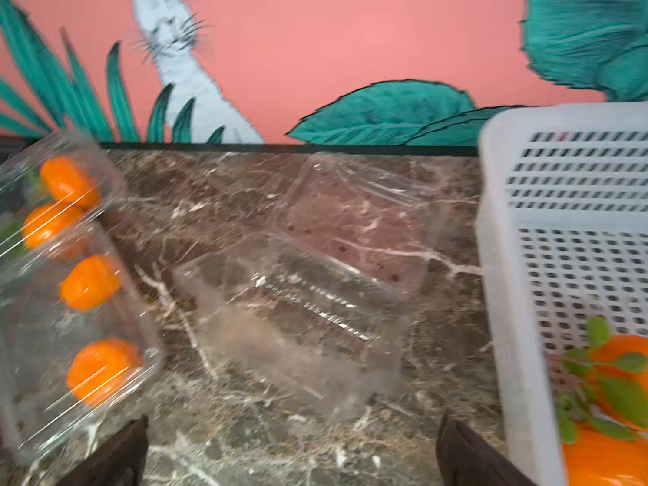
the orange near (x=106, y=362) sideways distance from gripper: left: 169 mm
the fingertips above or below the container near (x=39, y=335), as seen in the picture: below
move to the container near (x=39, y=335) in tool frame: left: 288 mm, down: 123 mm, forward: 199 mm
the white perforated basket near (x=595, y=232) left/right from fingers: right: 317 mm
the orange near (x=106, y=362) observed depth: 263 mm
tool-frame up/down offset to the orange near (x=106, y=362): down: 101 mm
